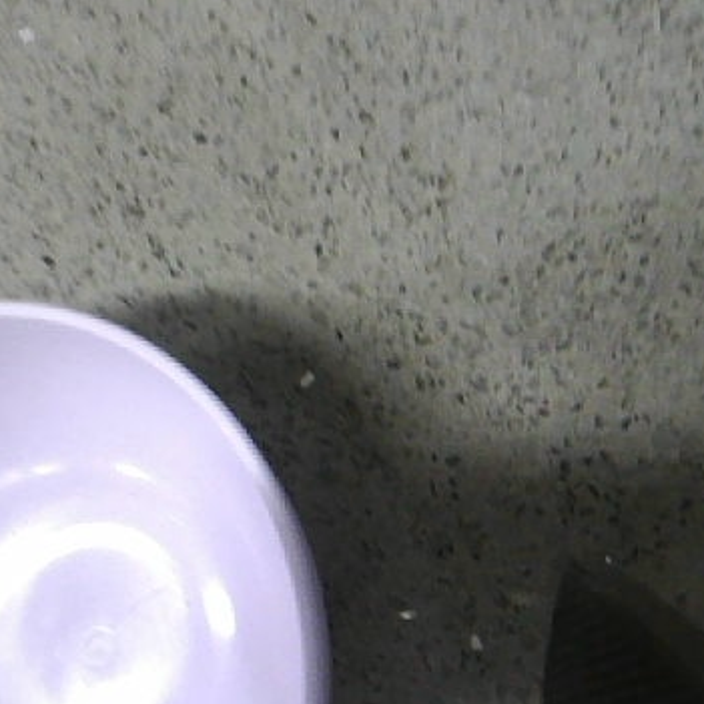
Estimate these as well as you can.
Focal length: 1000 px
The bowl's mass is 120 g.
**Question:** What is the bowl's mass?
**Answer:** The bowl's mass is 120 g.

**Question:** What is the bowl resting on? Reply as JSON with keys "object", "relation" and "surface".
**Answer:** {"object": "bowl", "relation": "on", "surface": "speckled grey surface"}

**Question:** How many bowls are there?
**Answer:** There is one bowl.

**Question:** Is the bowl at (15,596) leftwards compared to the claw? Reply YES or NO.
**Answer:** YES

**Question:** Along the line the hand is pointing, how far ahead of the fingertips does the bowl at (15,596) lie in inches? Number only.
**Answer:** 3.4

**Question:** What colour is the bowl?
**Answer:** The bowl is pale purple.

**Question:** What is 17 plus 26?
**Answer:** It's 43.

